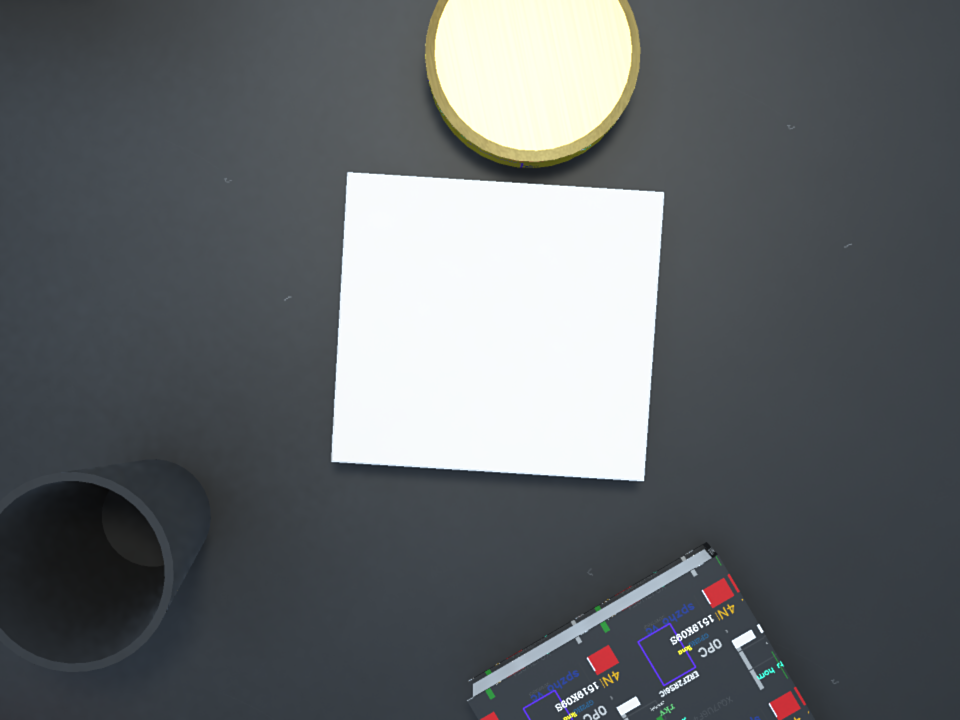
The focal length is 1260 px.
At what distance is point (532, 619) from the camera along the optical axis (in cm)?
54.2

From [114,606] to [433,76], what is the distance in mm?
241

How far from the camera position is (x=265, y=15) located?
0.528 metres

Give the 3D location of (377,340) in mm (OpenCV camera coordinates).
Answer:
(-41, -8, 506)

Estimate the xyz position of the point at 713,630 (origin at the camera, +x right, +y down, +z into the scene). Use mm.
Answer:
(95, 111, 516)

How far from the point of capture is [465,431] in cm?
50.8

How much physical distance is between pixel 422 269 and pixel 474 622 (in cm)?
15.5

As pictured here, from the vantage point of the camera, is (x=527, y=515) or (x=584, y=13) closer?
(x=584, y=13)

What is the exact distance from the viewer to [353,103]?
0.530m

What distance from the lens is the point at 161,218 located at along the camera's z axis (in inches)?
20.97

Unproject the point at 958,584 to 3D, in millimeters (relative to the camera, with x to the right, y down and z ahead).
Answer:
(205, 96, 541)

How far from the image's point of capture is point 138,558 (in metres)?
0.537

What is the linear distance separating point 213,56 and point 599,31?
16.2 centimetres

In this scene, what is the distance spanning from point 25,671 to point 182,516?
0.442ft

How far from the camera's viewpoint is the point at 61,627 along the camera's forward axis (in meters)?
0.459

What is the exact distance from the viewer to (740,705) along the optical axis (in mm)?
517

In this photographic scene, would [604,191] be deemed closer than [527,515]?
Yes

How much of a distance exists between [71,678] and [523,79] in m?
0.318

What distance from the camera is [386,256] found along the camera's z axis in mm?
504

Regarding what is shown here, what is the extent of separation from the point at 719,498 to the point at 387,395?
15.0 centimetres
